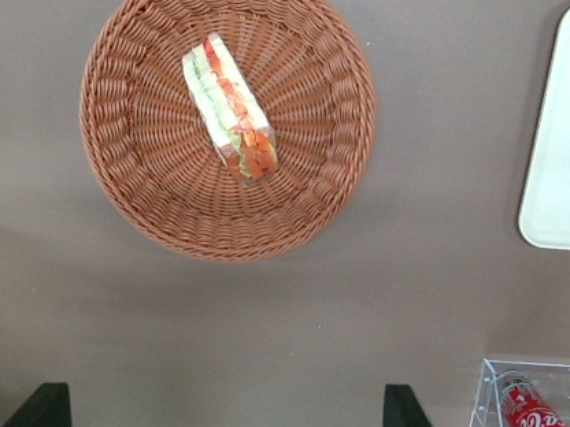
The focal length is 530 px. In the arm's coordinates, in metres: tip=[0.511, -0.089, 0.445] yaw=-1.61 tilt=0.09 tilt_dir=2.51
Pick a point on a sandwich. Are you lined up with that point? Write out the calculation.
Sandwich: at (230, 108)
Going straight down, the gripper lands at: (276, 175)
Offset right in the picture ≈ -0.036 m
Offset up in the picture ≈ 0.076 m
Picture right, in the arm's axes = (cos(yaw), sin(yaw)) = (cos(-1.61), sin(-1.61)) = (-0.039, -0.999)
Picture up, in the arm's axes = (-sin(yaw), cos(yaw)) = (0.999, -0.039)
Move = offset right · picture right + offset up · picture up = -0.036 · (-0.039, -0.999) + 0.076 · (0.999, -0.039) = (0.077, 0.033) m
Target = tip + move = (0.511, -0.089) + (0.077, 0.033) = (0.588, -0.056) m
Length of the move = √(0.077² + 0.033²) = 0.084 m
Lined up (within 0.02 m)? 0.084 ≥ 0.02, so no
